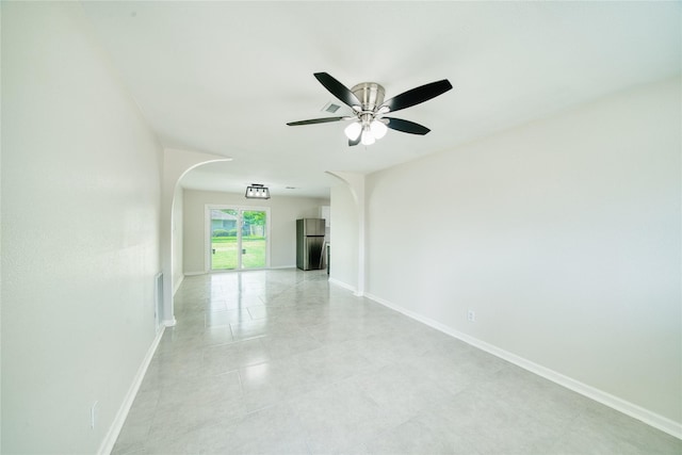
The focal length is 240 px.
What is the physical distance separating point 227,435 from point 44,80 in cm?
206

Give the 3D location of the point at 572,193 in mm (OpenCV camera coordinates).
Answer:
(1979, -291, 2074)

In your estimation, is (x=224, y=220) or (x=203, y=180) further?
(x=224, y=220)

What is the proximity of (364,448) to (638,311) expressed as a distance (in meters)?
2.18

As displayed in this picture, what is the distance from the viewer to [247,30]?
4.20 ft

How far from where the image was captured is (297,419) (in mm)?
1730

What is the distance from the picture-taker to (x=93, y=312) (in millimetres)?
1313

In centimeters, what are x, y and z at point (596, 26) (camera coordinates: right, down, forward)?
(131, -104, 125)

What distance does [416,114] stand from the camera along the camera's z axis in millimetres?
2186

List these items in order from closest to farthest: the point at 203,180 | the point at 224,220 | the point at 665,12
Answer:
the point at 665,12, the point at 203,180, the point at 224,220

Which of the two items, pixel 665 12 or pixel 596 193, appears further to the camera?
pixel 596 193

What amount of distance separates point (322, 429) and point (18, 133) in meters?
2.10

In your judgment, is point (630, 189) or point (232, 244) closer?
point (630, 189)

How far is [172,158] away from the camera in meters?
3.21

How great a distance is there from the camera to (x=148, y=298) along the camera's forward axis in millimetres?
2469

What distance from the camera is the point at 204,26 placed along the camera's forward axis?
1.25 metres

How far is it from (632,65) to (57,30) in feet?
10.1

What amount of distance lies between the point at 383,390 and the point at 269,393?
37.2 inches

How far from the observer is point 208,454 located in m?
1.45

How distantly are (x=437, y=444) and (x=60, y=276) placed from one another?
2213 mm

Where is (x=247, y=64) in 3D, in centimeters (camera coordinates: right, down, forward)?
(-59, -103, 153)

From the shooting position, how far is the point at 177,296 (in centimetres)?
472

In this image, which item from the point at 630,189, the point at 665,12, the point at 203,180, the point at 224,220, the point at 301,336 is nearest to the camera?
the point at 665,12
